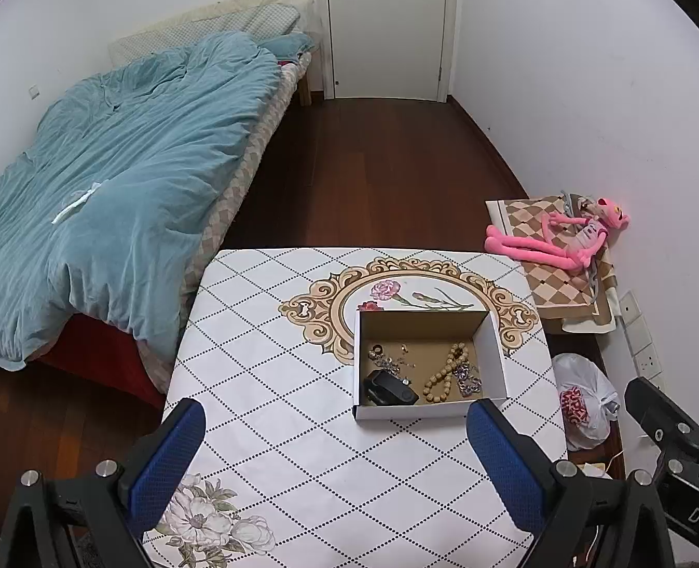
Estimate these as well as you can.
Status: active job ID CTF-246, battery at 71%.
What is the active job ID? The active job ID is CTF-246.
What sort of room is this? It looks like a bedroom with a dark wooden floor and pale walls.
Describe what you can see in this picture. Two robot gripper fingers are over a covered table holding an open box of beads, chains and a black object, with a bed on the left and a pink plush toy on the right.
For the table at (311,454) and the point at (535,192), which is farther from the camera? The point at (535,192).
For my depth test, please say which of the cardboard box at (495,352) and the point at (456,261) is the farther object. The point at (456,261).
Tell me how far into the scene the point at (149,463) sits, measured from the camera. 0.065 m.
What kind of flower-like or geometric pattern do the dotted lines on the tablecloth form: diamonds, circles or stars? Diamonds
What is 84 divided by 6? It is 14.
